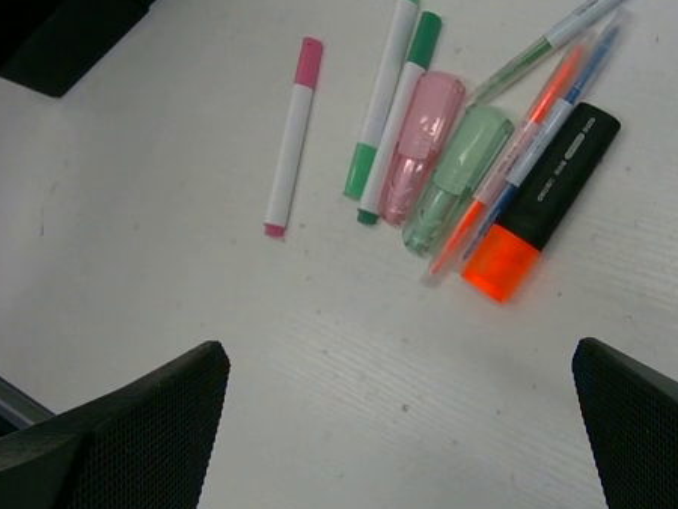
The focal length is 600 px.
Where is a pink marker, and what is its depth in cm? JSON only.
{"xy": [308, 70], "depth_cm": 35.5}
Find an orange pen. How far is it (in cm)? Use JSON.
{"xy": [571, 62], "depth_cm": 29.5}
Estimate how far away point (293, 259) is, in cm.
35.2
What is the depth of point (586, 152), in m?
0.280
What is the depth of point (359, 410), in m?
0.325
